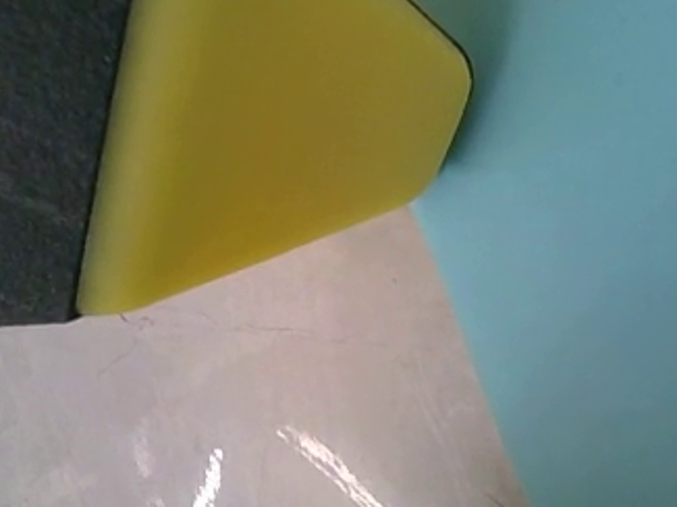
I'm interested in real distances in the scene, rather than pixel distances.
(1) How far is the spot at pixel (x=198, y=302) away from the spot at pixel (x=109, y=325)? Reply in plain English.
Solution: Just about 3.2 cm.
(2) How far back from the lens is the spot at pixel (x=493, y=55)? Reply in plain English.
Solution: It's 8.4 cm away.
(3) Distance from the spot at pixel (x=646, y=44) to the spot at pixel (x=532, y=154)? Reply in plain English.
Solution: About 1.5 cm, straight-line.
(4) Depth of the spot at pixel (x=109, y=325) from the viewer? Reply in plain English.
Solution: Depth: 15.4 cm.
(5) Camera-to-spot at pixel (x=646, y=481) range? Reply in plain English.
Solution: The spot at pixel (x=646, y=481) sits about 7.8 cm away.
(6) Estimate the camera's range to the spot at pixel (x=293, y=136). Reply in plain English.
Solution: That's 6.9 cm.
(7) Looking at this photo, is the spot at pixel (x=532, y=154) or the spot at pixel (x=198, y=302) farther from where the picture was taken? Reply in plain English.
Solution: That would be the spot at pixel (x=198, y=302).
(8) The spot at pixel (x=646, y=44) — depth? Reply in plain English.
Solution: Maybe 7.2 cm.
